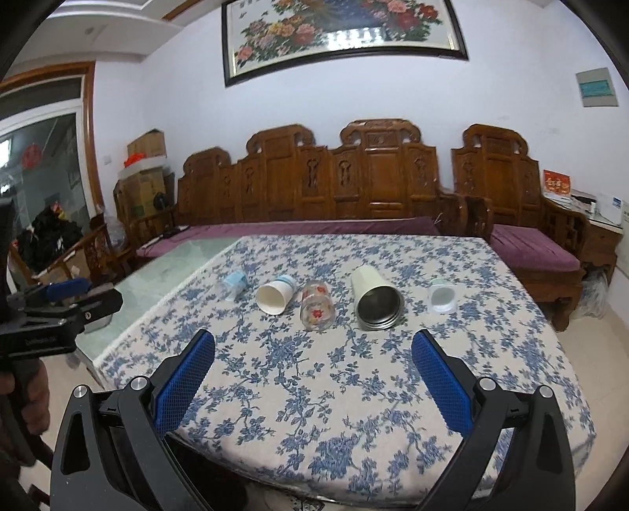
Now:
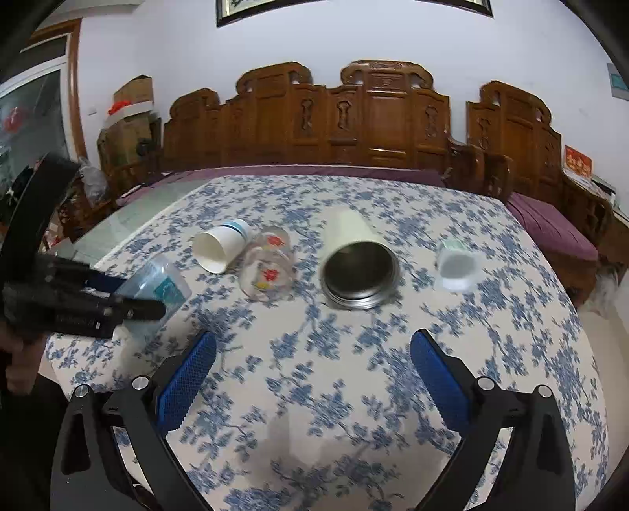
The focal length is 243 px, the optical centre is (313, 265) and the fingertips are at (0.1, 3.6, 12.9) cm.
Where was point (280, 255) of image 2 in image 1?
[327, 299]
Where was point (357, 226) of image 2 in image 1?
[374, 276]
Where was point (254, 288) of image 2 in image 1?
[308, 322]
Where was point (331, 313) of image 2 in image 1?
[363, 333]
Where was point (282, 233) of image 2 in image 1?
[323, 284]
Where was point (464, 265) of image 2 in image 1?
[447, 295]
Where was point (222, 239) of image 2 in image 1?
[282, 290]
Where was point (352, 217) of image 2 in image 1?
[368, 269]
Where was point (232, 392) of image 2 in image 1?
[308, 384]
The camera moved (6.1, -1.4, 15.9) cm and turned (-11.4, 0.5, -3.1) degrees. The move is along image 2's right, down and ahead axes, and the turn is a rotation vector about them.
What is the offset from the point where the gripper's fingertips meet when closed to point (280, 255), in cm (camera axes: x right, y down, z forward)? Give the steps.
Same point in image 1: (327, 299)
Lens distortion: small
With the camera's turn undone = (327, 299) rotated by (11.4, -0.5, 3.1) degrees = (324, 251)
Disparity in x = 324 − 280 = 44 px
Pixels from centre = 324 − 313 = 11 px
Depth = (focal length × move right − pixels from centre × move ahead) ÷ disparity = (243 × 6.1 − 11 × 15.9) ÷ 44 = (1482.3 − 174.9) ÷ 44 = 1307.4 ÷ 44 = 29.7 cm
Right of the camera = (x − centre x) × depth ÷ focal length = (280 − 313) × 29.7 ÷ 243 = -4.0 cm
Down from the camera = (y − centre y) × depth ÷ focal length = (255 − 265) × 29.7 ÷ 243 = -1.2 cm
From the fingertips = (right, down, depth) − fingertips = (-4.0, -1.2, 29.7) − (0.1, 3.6, 12.9) = (-4.1, -4.8, 16.8) cm
Is that point where the fingertips would close? no
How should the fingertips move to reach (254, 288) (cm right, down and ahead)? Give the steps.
Same point in image 1: (308, 322)
Lens distortion: small
With the camera's turn undone = (308, 322) rotated by (11.4, -0.5, 3.1) degrees = (304, 272)
Disparity in x = 304 − 254 = 50 px
Pixels from centre = 304 − 313 = -9 px
Depth = (focal length × move right − pixels from centre × move ahead) ÷ disparity = (243 × 6.1 − (-9) × 15.9) ÷ 50 = (1482.3 − (-143.1)) ÷ 50 = 1625.4 ÷ 50 = 32.5 cm
Right of the camera ≈ -8.0 cm
Down from the camera ≈ 3.2 cm
From the fingertips = (right, down, depth) − fingertips = (-8.0, 3.2, 32.5) − (0.1, 3.6, 12.9) = (-8.1, -0.4, 19.6) cm
Is that point where the fingertips would close? no
